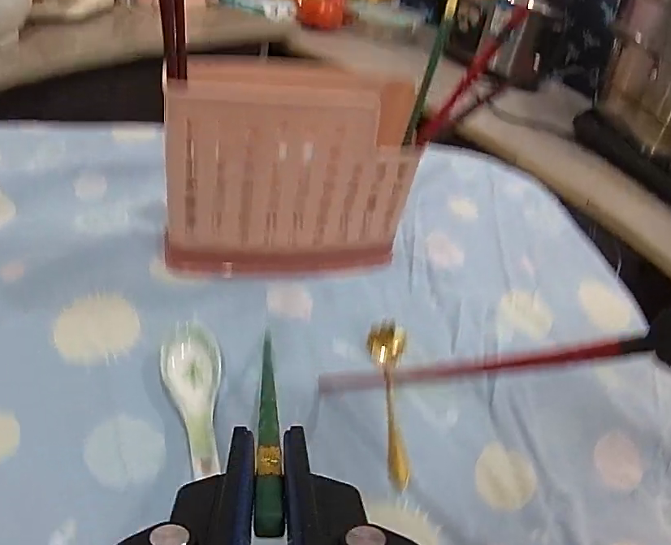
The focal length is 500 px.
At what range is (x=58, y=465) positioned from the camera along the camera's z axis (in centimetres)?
23.0

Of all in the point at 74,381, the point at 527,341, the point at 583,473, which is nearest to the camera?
the point at 74,381

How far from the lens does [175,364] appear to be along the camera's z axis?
295 millimetres

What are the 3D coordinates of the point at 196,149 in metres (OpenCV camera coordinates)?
(-0.089, -0.082, 0.310)

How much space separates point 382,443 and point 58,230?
30.6 cm

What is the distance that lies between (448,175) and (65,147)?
414 mm

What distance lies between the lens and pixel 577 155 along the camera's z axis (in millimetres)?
735

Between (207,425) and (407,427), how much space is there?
0.415ft

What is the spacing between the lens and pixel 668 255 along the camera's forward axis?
0.56 m

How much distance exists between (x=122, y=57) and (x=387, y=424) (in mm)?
604

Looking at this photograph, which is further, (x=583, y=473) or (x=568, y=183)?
(x=568, y=183)

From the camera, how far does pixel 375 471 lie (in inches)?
10.92

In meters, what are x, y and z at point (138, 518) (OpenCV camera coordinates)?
(-0.100, 0.128, 0.222)

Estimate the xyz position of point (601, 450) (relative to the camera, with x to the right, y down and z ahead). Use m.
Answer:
(0.202, 0.125, 0.317)

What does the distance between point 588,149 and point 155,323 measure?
77.2 cm

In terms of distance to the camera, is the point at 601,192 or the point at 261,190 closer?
the point at 261,190

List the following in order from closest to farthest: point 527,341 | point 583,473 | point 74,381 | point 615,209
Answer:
point 74,381 < point 583,473 < point 527,341 < point 615,209

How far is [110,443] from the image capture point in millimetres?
251

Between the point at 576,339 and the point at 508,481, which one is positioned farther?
the point at 576,339

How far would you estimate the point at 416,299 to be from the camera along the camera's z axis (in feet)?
1.31

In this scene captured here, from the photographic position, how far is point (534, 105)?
2.947 ft

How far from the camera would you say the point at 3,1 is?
0.51 meters

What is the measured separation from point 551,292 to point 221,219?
306 mm
